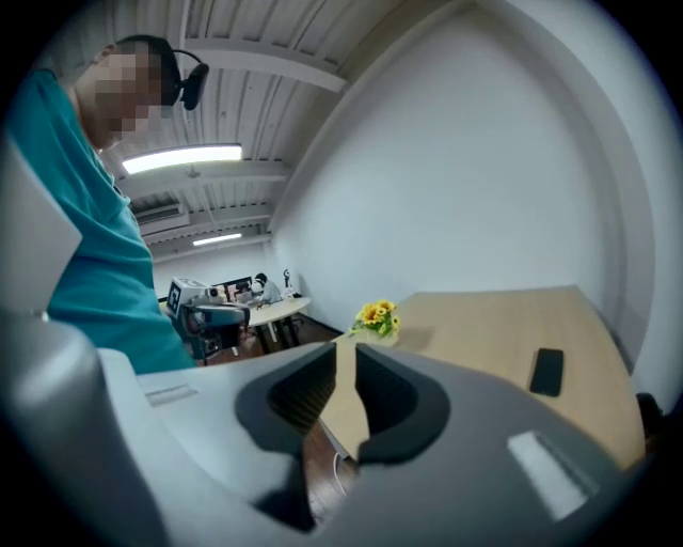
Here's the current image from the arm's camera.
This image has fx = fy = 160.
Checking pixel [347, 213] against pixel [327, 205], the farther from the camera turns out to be pixel [327, 205].
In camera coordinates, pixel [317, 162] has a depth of 1.82 m.
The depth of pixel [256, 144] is 1.77 m.
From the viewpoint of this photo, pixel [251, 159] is 2.04 m away.
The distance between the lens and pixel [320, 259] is 2.28 m.
